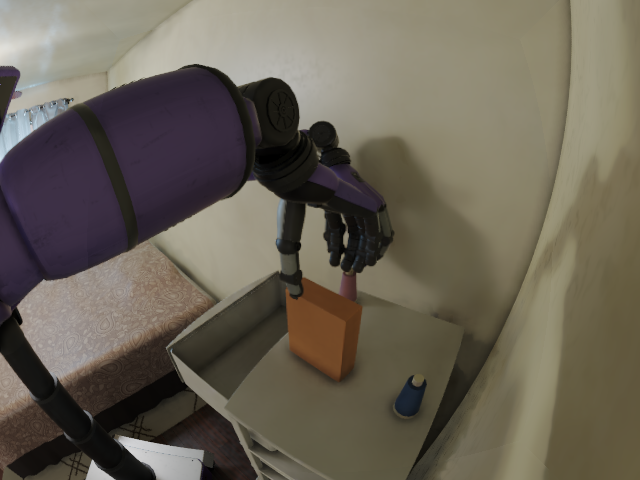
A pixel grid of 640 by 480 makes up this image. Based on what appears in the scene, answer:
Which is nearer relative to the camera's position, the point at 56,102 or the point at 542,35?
the point at 542,35

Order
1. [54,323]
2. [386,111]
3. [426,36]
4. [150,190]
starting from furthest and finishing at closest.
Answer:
[54,323], [386,111], [426,36], [150,190]

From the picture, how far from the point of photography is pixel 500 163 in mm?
634

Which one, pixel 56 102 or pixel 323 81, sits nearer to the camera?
pixel 323 81

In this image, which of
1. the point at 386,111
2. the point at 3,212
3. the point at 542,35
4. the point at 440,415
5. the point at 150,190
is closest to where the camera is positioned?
the point at 3,212

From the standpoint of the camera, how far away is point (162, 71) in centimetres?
159.7

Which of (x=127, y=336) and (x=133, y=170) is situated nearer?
(x=133, y=170)

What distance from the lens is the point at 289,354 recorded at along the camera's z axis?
2.302 ft

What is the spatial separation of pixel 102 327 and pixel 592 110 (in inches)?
89.40

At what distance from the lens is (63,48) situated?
49.10 inches

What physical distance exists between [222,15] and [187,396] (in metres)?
2.313

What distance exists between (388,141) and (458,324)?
62.2cm

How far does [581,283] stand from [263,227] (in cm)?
129.8

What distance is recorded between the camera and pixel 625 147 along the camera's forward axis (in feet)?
0.418

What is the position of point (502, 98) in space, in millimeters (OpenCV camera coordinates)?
(444, -345, 569)

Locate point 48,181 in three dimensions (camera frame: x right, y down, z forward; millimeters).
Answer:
(-156, -34, 117)

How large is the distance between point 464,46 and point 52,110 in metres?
3.946

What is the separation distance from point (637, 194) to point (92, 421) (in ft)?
4.558

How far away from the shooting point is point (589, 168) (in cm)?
23.6

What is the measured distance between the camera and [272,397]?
0.584 meters

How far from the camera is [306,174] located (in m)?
0.369

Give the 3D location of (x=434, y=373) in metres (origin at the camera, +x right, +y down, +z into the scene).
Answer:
(0.280, 0.326, 0.637)

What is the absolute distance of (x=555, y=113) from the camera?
0.493m
